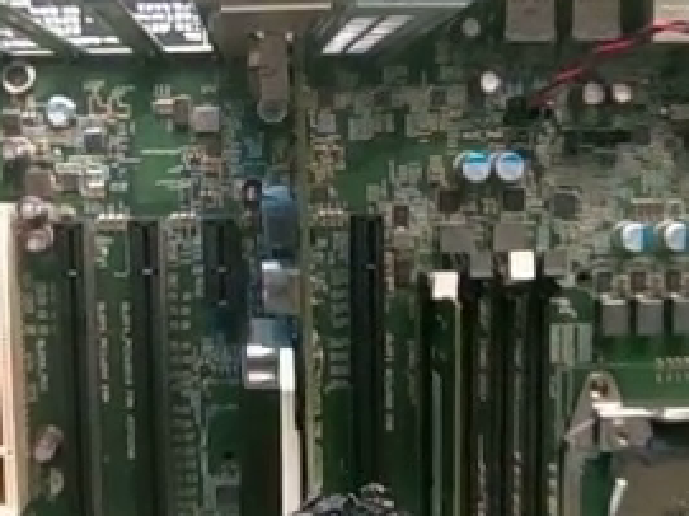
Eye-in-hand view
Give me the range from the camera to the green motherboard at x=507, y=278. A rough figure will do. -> about 27 centimetres
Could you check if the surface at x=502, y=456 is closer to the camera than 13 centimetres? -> no
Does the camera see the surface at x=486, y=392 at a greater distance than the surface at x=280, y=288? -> yes
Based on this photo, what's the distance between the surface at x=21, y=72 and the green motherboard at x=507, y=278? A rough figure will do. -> about 14 centimetres
